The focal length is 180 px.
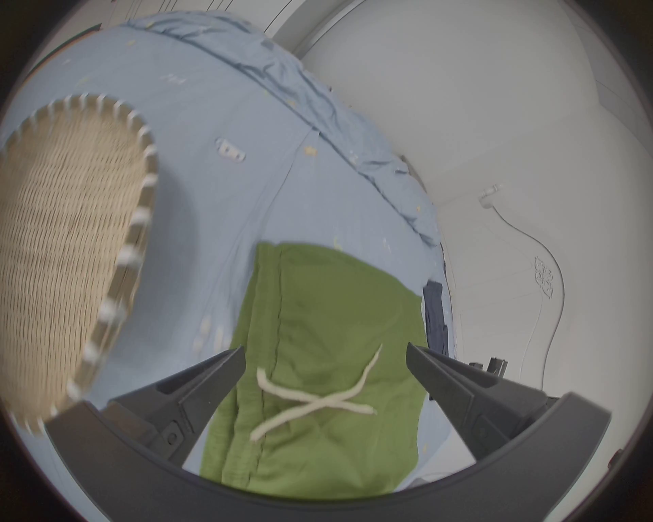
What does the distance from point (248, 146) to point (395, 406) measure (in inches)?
21.75

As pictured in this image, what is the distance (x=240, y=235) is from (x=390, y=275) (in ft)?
1.093

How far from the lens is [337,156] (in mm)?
436

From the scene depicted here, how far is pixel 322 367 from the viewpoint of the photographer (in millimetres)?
180

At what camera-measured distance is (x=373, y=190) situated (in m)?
0.524

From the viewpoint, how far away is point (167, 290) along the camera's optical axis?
0.410 feet

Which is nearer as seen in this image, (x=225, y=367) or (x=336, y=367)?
(x=225, y=367)

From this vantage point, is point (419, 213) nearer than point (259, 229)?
No

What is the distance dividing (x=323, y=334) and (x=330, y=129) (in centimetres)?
50.4

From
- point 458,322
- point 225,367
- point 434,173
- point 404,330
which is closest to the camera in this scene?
point 225,367

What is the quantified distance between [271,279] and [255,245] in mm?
50

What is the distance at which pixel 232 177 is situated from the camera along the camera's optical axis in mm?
205

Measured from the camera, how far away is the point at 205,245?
16.2 cm

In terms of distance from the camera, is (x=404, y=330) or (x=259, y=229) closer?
(x=259, y=229)

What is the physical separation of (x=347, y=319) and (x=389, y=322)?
0.113 metres

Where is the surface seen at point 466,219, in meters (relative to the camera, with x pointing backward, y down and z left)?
(-0.998, -0.290, -0.965)

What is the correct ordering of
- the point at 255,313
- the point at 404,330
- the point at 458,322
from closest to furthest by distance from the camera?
the point at 255,313 < the point at 404,330 < the point at 458,322

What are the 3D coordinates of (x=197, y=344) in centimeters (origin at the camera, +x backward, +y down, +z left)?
(-12.8, 7.6, 11.7)

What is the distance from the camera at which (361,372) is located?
246 mm

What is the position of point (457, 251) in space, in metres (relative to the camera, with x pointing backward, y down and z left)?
(-0.982, -0.066, -0.847)

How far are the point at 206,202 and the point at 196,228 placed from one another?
1.48 inches

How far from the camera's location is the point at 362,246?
36.9cm

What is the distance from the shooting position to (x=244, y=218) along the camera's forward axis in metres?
0.203
